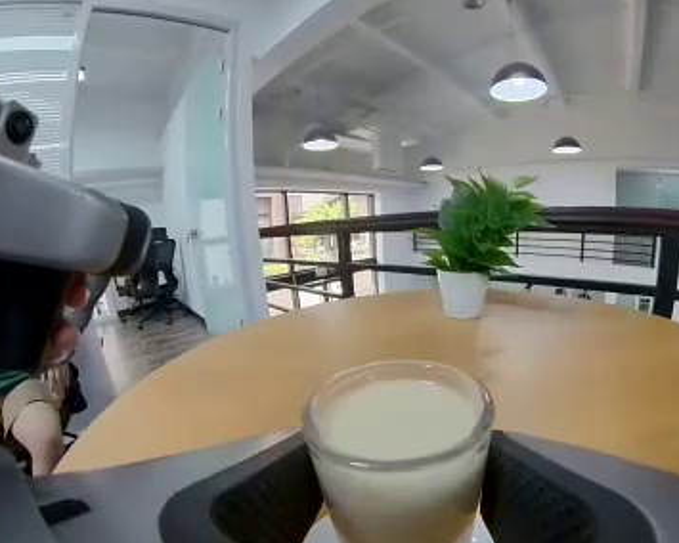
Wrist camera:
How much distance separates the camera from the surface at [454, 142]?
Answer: 580.1 centimetres.
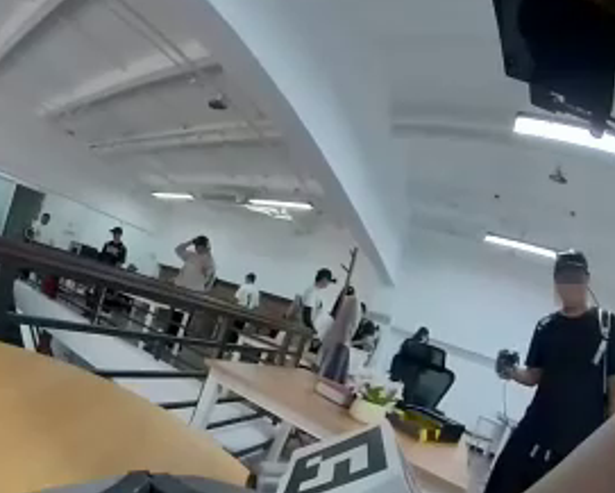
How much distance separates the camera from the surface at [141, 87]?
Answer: 433.5 centimetres.
